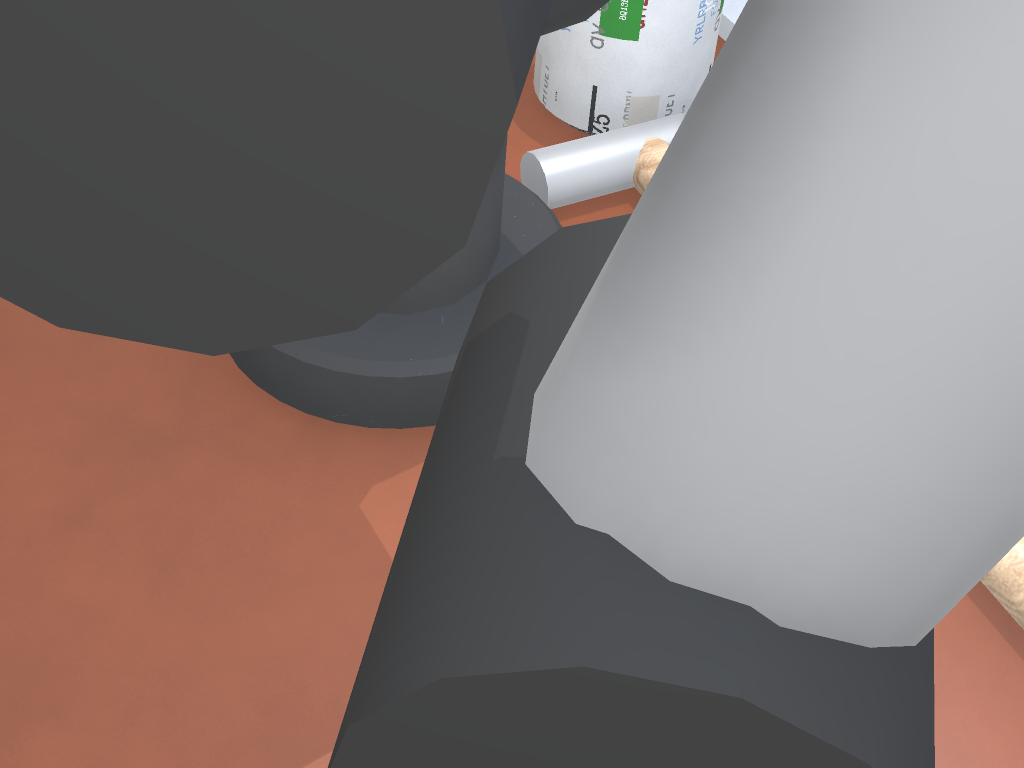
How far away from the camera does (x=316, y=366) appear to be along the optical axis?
0.566 meters

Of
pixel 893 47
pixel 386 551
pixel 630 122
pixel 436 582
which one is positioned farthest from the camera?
pixel 630 122

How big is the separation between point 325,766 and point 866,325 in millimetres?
329

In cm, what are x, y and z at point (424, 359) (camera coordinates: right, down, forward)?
(-3.2, -0.9, 56.5)

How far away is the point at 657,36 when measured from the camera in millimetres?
685

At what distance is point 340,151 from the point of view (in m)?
0.193

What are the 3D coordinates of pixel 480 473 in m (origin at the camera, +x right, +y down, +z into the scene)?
(-0.005, 0.016, 0.271)

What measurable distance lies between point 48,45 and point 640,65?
1.728ft

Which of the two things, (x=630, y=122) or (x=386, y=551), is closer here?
(x=386, y=551)

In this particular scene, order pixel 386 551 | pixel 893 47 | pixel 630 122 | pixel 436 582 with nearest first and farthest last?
pixel 893 47
pixel 436 582
pixel 386 551
pixel 630 122

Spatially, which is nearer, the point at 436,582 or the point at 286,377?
the point at 436,582

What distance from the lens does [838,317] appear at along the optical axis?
0.199m

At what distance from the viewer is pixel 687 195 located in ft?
0.715

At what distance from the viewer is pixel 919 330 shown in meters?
0.195

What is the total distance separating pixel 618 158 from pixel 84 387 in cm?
24.9

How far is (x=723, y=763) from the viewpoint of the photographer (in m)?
0.237

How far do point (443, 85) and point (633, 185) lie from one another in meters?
0.516

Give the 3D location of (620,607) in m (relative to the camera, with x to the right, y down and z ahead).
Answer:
(0.016, 0.034, 0.235)

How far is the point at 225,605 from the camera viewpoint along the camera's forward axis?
1.720ft

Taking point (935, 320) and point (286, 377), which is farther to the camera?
point (286, 377)

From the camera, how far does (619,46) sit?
68.8 cm

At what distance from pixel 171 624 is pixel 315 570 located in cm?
5.2

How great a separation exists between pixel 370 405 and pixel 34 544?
12.8 cm
